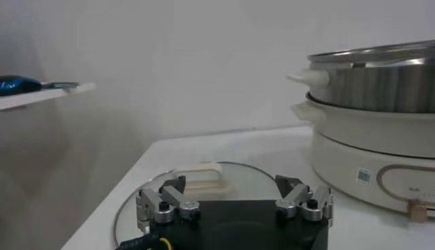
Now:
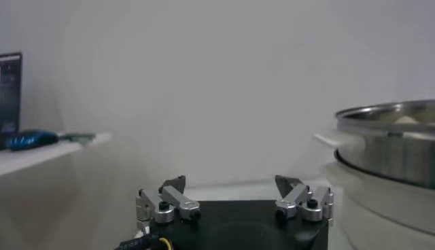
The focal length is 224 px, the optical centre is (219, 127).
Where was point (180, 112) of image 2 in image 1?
[163, 63]
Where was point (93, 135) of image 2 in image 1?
[76, 83]
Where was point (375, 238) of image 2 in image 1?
[334, 163]
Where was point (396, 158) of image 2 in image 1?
[355, 88]
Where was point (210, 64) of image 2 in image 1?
[192, 12]
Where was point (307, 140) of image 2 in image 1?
[288, 90]
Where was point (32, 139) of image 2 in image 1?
[13, 85]
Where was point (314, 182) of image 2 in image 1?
[293, 129]
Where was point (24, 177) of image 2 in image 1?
[11, 131]
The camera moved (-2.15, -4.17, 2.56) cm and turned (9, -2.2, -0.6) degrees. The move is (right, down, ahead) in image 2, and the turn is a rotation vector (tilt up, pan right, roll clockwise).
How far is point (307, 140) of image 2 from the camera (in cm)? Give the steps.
Same point in image 1: (288, 90)
Lens distortion: small
With the camera's turn undone = (288, 90) rotated by (-9, 2.2, 0.6) degrees = (297, 126)
Parallax in y = 126 - 140 = -14 px
Pixels from centre = 126 - 127 = -1 px
Depth = (focal length * move down - pixels from centre * move ahead) / parallax = (224 * (-4.17) - (-1) * 2.56) / (-14) = (-934.08 - (-2.56)) / (-14) = -931.52 / (-14) = 66.5 cm
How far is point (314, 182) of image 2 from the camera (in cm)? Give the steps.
Same point in image 1: (293, 129)
Lens distortion: small
With the camera's turn undone = (293, 129) rotated by (-9, 2.2, 0.6) degrees = (304, 166)
Parallax in y = 166 - 182 = -16 px
Pixels from centre = 166 - 127 = 39 px
Depth = (focal length * move down - pixels from centre * move ahead) / parallax = (224 * (-4.17) - 39 * 2.56) / (-16) = (-934.08 - 99.84) / (-16) = -1033.92 / (-16) = 64.6 cm
